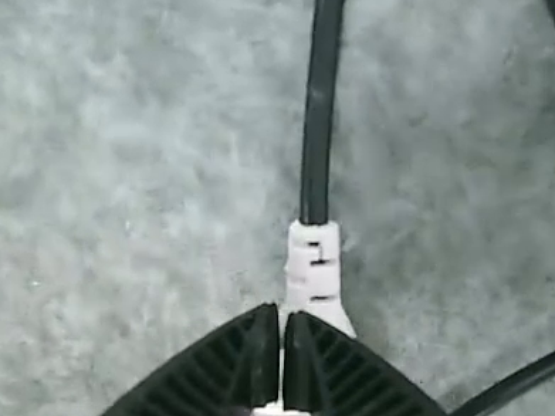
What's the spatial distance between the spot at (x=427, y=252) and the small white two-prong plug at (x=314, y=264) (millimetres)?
24
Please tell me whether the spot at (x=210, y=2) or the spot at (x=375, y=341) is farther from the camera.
spot at (x=375, y=341)
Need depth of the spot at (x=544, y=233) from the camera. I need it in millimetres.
132
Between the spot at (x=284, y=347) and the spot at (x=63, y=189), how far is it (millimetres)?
57
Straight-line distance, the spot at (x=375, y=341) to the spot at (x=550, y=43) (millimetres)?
72
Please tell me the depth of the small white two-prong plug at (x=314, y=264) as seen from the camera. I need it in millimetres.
135
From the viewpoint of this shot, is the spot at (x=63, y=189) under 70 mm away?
No.
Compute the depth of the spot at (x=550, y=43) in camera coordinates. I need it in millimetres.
121
